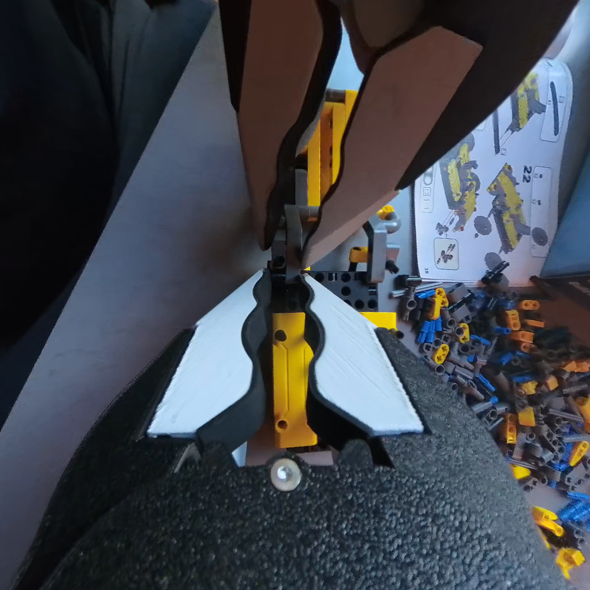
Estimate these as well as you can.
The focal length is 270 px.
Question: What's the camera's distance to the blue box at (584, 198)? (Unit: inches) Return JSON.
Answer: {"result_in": 8.5}

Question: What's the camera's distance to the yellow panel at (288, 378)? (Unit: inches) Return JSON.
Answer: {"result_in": 5.6}

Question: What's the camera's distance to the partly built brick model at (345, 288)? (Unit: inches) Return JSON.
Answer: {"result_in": 6.3}

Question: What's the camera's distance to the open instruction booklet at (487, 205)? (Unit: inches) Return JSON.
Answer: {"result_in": 8.3}

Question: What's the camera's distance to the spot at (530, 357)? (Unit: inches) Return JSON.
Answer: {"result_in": 8.2}

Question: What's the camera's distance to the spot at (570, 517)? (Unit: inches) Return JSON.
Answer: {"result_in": 8.3}

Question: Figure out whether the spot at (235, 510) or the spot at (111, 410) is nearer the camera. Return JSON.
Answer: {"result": "spot at (235, 510)"}

